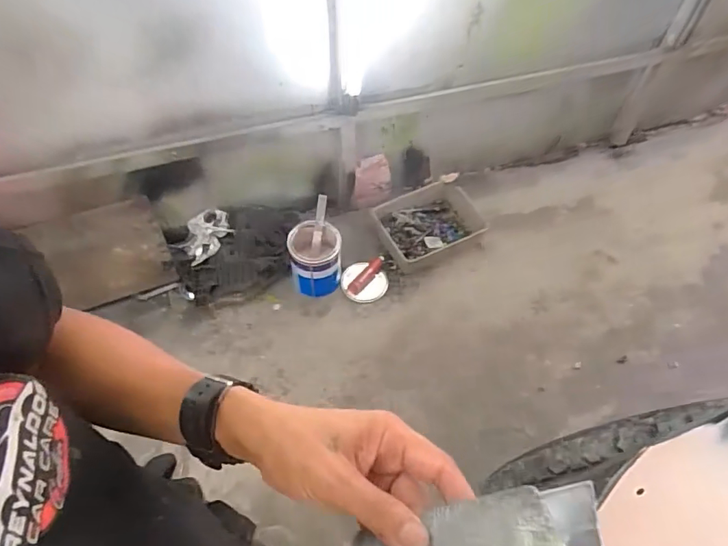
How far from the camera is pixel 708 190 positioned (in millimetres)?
2082

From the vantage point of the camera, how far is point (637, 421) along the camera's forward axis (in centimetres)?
77.2

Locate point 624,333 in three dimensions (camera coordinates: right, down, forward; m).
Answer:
(0.918, 0.212, 1.694)

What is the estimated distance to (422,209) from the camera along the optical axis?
207.4cm

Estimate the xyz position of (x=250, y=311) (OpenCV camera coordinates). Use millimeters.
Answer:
(-417, 141, 1772)

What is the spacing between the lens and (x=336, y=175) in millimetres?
1935

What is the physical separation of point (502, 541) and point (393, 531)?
0.197ft

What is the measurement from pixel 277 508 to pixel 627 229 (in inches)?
65.31

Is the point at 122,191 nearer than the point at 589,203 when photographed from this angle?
Yes

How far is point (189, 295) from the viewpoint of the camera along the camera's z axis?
178.5 centimetres

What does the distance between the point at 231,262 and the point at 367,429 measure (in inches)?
60.36

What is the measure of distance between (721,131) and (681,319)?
3.725 ft

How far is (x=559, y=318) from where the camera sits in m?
1.716

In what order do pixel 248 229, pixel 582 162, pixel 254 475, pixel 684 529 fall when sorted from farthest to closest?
pixel 582 162
pixel 248 229
pixel 254 475
pixel 684 529

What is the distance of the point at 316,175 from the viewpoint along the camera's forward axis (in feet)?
6.340

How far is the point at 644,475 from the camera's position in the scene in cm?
47.9

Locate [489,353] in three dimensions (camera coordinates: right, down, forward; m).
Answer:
(0.438, 0.283, 1.688)

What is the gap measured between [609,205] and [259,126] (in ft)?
4.722

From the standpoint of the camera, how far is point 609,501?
474 millimetres

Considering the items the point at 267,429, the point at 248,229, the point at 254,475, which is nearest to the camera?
the point at 267,429

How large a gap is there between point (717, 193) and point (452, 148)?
3.782ft

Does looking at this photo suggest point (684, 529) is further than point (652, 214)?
No

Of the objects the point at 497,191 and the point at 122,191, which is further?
the point at 497,191
